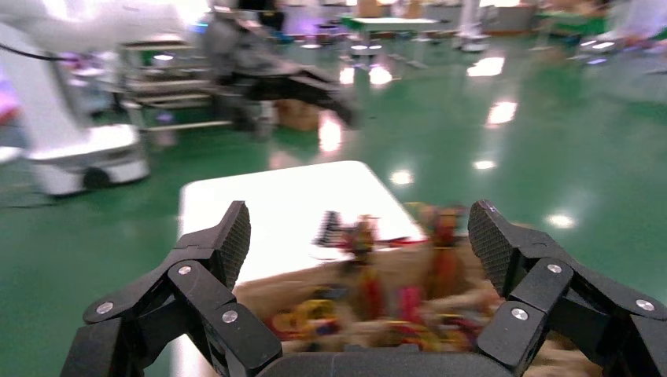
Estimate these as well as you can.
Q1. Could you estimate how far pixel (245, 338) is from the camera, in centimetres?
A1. Close to 7.5 cm.

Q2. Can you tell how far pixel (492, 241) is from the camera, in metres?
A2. Somewhere near 0.124 m.

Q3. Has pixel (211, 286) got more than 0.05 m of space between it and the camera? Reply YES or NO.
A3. YES

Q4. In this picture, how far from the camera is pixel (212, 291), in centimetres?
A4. Pixel (212, 291) sits about 9.0 cm away.

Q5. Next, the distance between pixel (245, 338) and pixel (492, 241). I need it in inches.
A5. About 3.6 in apart.

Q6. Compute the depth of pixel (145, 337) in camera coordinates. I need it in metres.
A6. That's 0.092 m.

